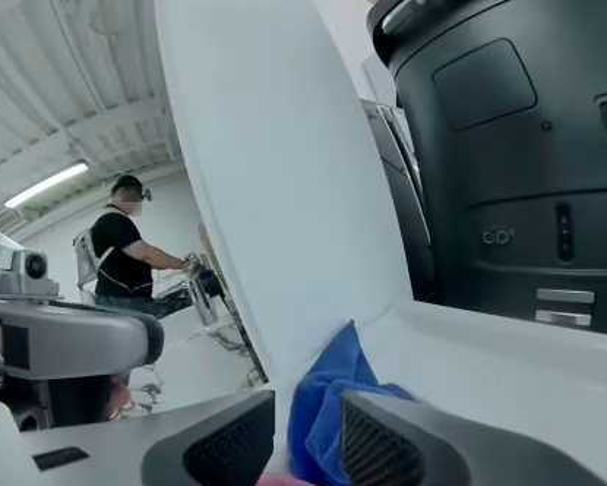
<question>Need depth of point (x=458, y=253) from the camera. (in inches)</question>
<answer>14.8 inches.</answer>
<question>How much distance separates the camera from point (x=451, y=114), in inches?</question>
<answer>12.6 inches.</answer>
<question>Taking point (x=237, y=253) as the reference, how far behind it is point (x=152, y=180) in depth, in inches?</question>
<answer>108.3 inches.</answer>
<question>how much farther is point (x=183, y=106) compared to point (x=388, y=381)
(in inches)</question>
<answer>1.1 inches.</answer>
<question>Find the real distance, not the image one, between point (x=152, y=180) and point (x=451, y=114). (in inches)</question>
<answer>146.0 inches.</answer>
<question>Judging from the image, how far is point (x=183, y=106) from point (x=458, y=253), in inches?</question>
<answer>19.1 inches.</answer>
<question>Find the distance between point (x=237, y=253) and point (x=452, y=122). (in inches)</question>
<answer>16.0 inches.</answer>
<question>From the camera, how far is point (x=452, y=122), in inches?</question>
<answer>12.7 inches.</answer>
